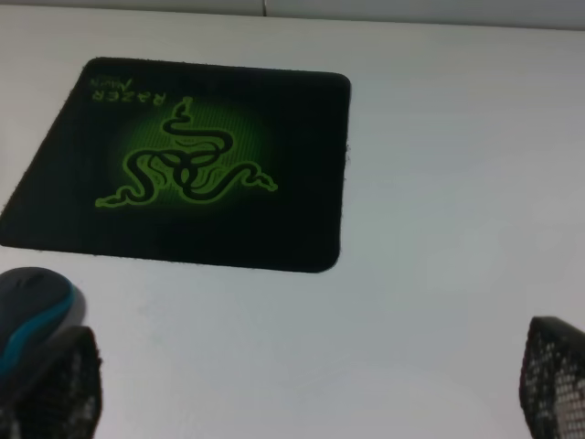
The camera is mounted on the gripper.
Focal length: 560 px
Distance from the fingertips to the mouse @ [35, 294]: 32 centimetres.
